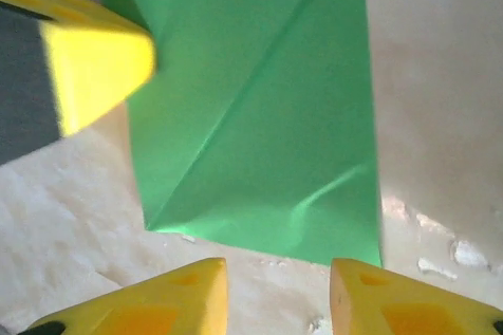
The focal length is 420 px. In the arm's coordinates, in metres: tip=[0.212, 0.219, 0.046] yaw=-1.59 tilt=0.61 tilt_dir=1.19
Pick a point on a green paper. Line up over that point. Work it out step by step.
Green paper: at (254, 143)
Where the gripper would land: (344, 217)
Gap right in the image ≈ -0.032 m
Gap up in the image ≈ 0.017 m
Image right, in the arm's axes = (cos(yaw), sin(yaw)) = (cos(-1.59), sin(-1.59)) = (-0.019, -1.000)
Image up, in the arm's axes = (-sin(yaw), cos(yaw)) = (1.000, -0.019)
Move = gap right · image right + gap up · image up = -0.032 · (-0.019, -1.000) + 0.017 · (1.000, -0.019) = (0.018, 0.032) m
New position = tip + move = (0.212, 0.219) + (0.018, 0.032) = (0.230, 0.251) m
Length of the move = √(0.018² + 0.032²) = 0.037 m
Lined up before moving (within 0.02 m)? 0.037 ≥ 0.02, so no
